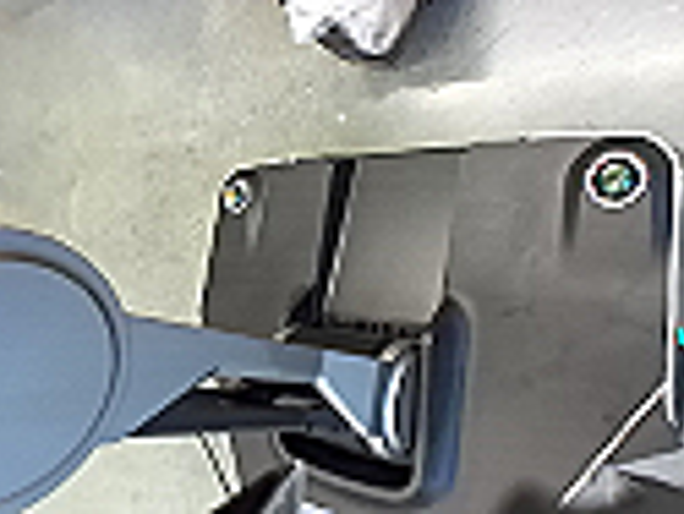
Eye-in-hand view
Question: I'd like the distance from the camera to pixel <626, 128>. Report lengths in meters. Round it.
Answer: ~0.70 m

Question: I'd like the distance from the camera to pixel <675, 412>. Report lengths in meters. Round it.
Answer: ~0.43 m

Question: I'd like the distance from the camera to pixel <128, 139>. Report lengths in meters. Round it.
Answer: ~1.47 m

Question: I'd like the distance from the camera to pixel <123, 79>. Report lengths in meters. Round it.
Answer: ~1.51 m

